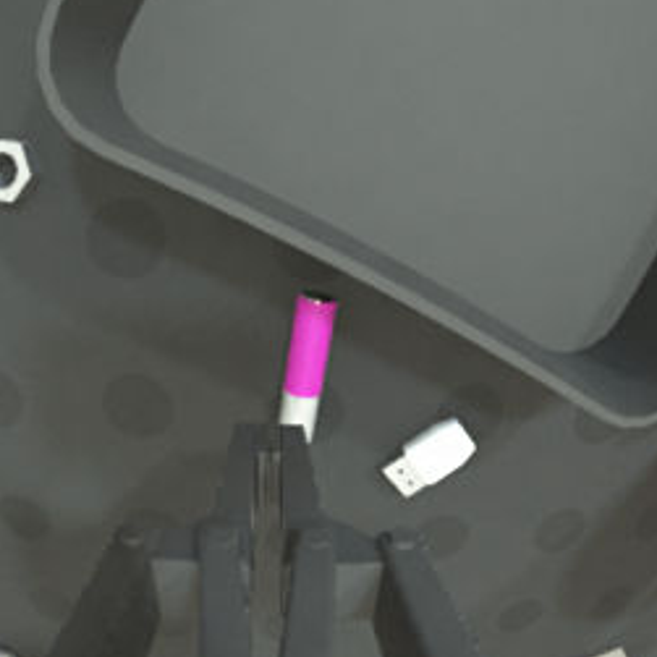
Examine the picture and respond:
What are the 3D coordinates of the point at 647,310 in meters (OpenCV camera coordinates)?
(0.097, -0.007, 0.141)

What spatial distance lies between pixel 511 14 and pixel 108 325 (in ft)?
0.471

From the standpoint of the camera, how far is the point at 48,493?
162 mm

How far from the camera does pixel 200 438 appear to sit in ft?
0.519

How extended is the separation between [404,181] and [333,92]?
2.9cm

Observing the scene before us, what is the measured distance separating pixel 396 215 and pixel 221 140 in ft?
0.162

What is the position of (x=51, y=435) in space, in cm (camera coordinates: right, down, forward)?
(-9.1, 3.5, 15.4)

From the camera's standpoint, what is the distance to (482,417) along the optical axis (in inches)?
6.43

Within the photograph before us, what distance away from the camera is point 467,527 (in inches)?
7.06

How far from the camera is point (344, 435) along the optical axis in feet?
0.530

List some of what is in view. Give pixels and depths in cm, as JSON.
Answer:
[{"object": "battery", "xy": [307, 359], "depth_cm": 14.0}, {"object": "plug", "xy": [430, 456], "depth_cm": 15.7}, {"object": "tray", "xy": [477, 1], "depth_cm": 11.8}]

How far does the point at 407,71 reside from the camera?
0.124 metres

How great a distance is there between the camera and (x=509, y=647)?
211 mm

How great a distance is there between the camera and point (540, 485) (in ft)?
0.576
